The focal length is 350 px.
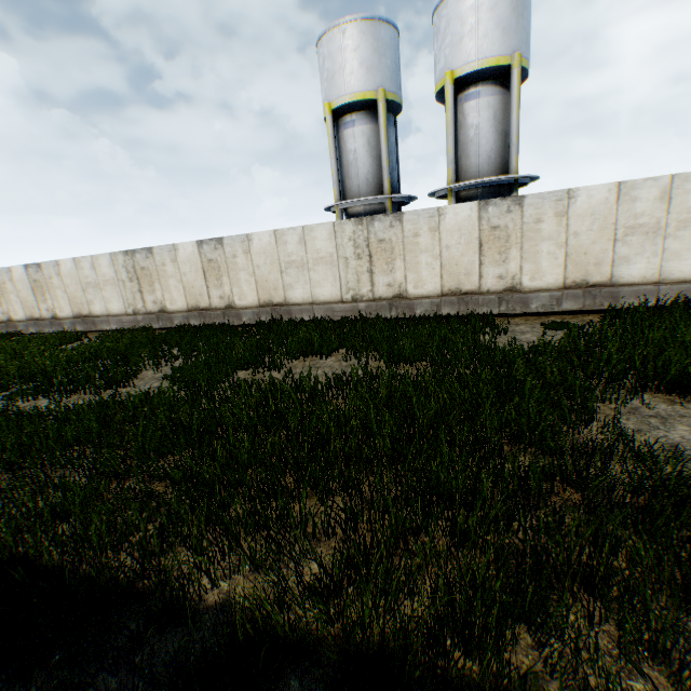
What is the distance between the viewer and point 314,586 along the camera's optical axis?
2477 millimetres

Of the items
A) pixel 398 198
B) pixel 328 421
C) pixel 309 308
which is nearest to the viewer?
pixel 328 421

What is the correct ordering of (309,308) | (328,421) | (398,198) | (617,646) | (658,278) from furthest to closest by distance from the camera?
(398,198)
(309,308)
(658,278)
(328,421)
(617,646)

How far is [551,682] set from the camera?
214 cm

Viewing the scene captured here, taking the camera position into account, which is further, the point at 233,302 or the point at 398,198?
the point at 398,198

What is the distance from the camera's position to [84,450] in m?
5.11

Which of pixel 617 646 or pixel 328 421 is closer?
pixel 617 646

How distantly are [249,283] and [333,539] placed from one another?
1232 centimetres

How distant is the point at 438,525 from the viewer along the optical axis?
320 cm

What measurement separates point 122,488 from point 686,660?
17.0 ft

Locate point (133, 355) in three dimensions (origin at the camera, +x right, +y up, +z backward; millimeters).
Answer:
(-6481, -313, -10555)

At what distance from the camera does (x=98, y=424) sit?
238 inches

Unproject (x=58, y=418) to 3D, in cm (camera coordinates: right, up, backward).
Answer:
(-534, -136, -644)

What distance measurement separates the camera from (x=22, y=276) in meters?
18.2

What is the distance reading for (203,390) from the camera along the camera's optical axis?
7098mm

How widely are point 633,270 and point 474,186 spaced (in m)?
7.88

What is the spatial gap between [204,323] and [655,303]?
16156 mm

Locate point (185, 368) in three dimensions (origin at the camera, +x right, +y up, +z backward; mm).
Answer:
(-4202, -608, -9055)

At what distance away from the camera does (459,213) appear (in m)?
11.2

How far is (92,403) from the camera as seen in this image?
695 cm

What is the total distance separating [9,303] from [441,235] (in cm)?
2321

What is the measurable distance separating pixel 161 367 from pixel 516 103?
17.4 metres

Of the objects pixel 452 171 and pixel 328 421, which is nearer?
pixel 328 421
